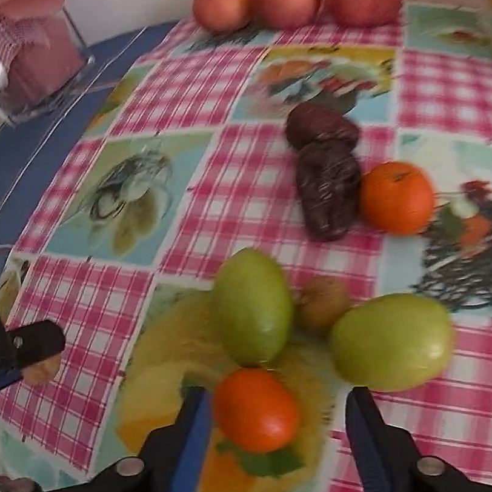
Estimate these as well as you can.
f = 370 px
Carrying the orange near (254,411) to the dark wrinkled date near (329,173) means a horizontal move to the right in the frame.
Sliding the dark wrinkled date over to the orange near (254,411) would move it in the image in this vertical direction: down.
